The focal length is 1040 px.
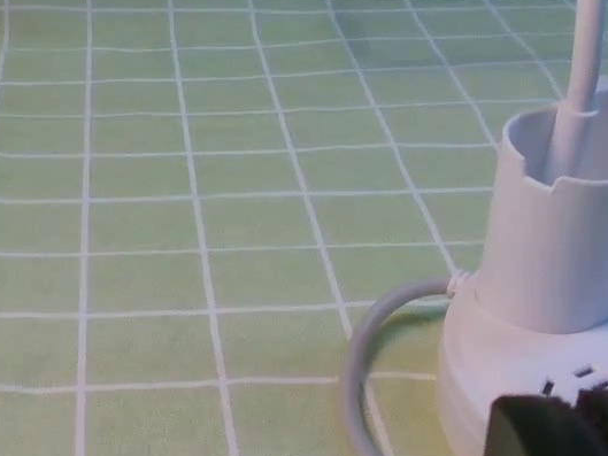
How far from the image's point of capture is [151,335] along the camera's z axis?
373mm

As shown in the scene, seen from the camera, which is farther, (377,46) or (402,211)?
(377,46)

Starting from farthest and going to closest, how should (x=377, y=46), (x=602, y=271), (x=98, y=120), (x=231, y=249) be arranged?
(x=377, y=46), (x=98, y=120), (x=231, y=249), (x=602, y=271)

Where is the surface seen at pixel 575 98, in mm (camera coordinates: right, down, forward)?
(83, -40, 333)

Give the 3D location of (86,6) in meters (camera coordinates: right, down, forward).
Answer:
(-0.130, -0.134, 0.613)

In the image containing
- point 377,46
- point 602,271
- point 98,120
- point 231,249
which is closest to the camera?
point 602,271

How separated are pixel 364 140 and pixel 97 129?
0.13 metres

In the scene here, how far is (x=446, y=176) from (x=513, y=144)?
0.477 ft

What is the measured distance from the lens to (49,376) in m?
0.35

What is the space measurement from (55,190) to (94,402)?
14.0cm

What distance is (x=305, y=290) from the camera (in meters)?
0.40

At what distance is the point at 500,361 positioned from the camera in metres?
0.33

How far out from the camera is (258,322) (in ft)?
1.26

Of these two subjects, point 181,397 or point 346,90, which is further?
point 346,90

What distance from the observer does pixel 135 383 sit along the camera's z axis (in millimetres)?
352

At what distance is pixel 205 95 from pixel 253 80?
3.0 centimetres

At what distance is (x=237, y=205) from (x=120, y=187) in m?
0.05

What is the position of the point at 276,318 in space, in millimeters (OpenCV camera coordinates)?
(-10, 34, 386)

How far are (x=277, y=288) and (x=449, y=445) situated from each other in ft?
0.32

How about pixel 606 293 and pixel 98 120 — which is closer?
pixel 606 293

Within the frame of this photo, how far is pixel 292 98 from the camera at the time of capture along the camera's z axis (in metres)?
0.54

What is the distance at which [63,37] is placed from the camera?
585 millimetres

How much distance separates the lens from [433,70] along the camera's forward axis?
56.7cm
